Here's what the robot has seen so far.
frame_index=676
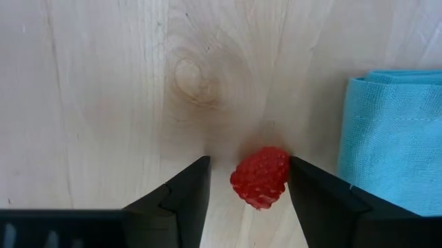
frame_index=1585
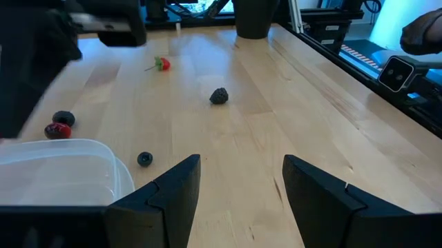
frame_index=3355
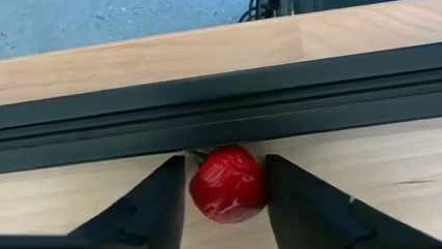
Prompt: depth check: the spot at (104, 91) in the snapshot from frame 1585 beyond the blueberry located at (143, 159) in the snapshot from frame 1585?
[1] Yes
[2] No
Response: 1

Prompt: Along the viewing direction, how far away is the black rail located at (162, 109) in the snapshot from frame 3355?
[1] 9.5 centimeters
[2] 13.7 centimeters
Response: 1

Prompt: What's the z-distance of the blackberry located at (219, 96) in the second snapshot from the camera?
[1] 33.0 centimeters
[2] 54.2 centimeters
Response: 1

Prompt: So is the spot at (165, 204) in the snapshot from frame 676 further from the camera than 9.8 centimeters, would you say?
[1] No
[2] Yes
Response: 1

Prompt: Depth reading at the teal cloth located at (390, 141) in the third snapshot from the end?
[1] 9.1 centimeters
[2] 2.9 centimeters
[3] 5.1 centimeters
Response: 1

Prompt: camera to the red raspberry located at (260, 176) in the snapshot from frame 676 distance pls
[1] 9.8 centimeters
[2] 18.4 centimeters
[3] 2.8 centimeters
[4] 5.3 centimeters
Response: 1

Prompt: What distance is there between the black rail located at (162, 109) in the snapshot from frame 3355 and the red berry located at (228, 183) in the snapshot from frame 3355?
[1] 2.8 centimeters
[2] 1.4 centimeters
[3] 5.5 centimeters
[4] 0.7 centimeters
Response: 1

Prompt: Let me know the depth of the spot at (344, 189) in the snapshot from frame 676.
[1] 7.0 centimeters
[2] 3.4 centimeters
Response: 1

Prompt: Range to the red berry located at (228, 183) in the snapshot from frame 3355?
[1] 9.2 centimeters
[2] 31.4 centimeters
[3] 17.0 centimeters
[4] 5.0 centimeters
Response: 1

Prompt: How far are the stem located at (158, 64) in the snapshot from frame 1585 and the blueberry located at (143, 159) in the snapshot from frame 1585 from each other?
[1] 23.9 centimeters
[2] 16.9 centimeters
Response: 1

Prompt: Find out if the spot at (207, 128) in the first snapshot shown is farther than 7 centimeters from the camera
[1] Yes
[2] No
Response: 1

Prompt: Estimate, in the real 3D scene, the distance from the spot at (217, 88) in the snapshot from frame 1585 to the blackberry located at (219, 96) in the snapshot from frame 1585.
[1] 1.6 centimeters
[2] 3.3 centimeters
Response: 1

